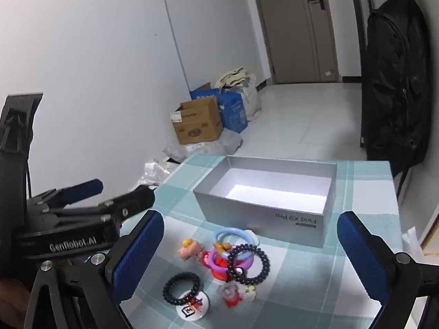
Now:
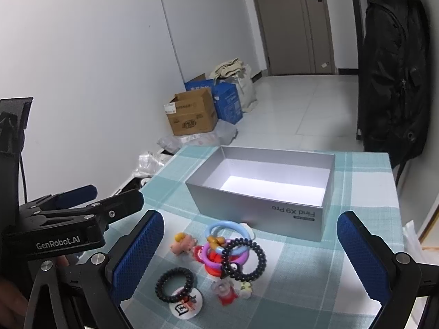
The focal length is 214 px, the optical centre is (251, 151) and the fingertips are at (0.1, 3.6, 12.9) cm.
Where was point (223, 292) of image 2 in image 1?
[229, 295]
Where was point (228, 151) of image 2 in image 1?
[234, 161]
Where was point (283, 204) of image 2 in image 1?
[286, 212]
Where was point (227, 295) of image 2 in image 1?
[232, 298]
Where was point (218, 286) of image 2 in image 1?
[224, 289]
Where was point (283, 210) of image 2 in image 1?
[286, 218]
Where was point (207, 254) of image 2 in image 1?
[214, 259]
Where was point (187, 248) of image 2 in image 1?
[194, 254]
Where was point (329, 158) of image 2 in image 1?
[331, 167]
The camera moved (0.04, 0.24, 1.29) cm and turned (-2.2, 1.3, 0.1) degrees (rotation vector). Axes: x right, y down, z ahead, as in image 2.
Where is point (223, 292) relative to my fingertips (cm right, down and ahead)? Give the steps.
Same point in image 1: (229, 295)
Lens distortion: too large to triangulate
Estimated depth ≈ 19.0 cm
Right of the camera ≈ -2.9 cm
Down from the camera ≈ 15.0 cm
Offset = (right, down, depth) − fingertips = (-2.9, 15.0, 19.0) − (0.1, 3.6, 12.9) = (-3.0, 11.4, 6.1) cm
Would the fingertips close on that exact spot? no
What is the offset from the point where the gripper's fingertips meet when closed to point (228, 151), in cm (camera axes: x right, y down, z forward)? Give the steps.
Same point in image 1: (234, 161)
Lens distortion: small
Without the rotation = (234, 161) rotated by (2.2, -1.3, -0.1) degrees = (229, 153)
Disparity in y = 153 − 151 = 2 px, too small to triangulate
Estimated depth ≈ 34.8 cm
Right of the camera = (x − centre x) × depth ÷ focal length = (228 − 251) × 34.8 ÷ 214 = -3.7 cm
Down from the camera = (y − centre y) × depth ÷ focal length = (151 − 151) × 34.8 ÷ 214 = 0.0 cm
Offset = (right, down, depth) − fingertips = (-3.7, 0.0, 34.8) − (0.1, 3.6, 12.9) = (-3.8, -3.6, 21.9) cm
Would the fingertips close on that exact spot? no
